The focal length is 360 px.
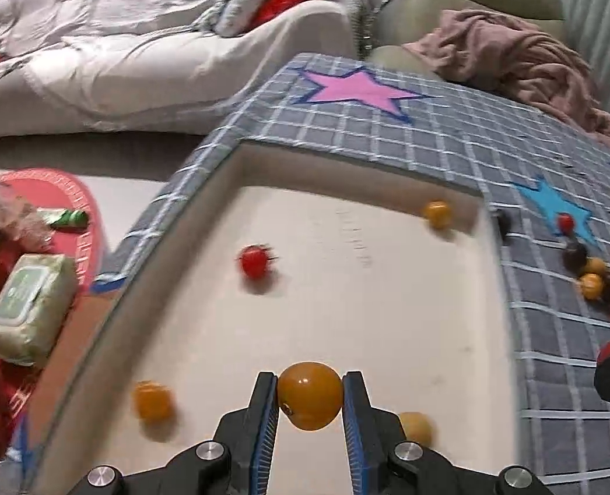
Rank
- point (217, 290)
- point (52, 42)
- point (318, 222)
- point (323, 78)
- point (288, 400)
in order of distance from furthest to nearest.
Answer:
point (52, 42) > point (323, 78) > point (318, 222) > point (217, 290) > point (288, 400)

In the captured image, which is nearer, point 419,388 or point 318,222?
point 419,388

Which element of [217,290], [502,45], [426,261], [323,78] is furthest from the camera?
[502,45]

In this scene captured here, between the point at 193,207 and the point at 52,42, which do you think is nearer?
the point at 193,207

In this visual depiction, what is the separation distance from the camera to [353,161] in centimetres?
28.3

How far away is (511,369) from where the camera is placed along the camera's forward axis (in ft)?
0.518

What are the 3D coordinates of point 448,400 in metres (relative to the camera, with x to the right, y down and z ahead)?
(0.078, 0.082, 0.172)

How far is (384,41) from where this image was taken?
131.1 centimetres

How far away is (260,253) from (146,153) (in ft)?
4.265

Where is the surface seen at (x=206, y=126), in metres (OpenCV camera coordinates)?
(-0.324, -0.408, 1.115)

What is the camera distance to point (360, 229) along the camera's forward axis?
26.4 cm

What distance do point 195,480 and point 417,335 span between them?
165 mm

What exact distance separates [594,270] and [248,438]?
0.318 m

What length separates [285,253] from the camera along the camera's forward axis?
0.241 meters

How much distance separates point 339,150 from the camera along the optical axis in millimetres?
354

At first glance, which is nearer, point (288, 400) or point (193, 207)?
point (288, 400)

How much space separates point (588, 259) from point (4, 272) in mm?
716

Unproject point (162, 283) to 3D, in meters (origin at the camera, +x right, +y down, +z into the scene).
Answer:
(-0.085, 0.020, 0.202)

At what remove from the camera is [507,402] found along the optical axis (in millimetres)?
151

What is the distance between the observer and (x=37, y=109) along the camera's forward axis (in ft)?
3.757

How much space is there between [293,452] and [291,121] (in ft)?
1.139

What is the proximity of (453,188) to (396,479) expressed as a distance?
24.9 cm

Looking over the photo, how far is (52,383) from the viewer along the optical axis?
0.511ft
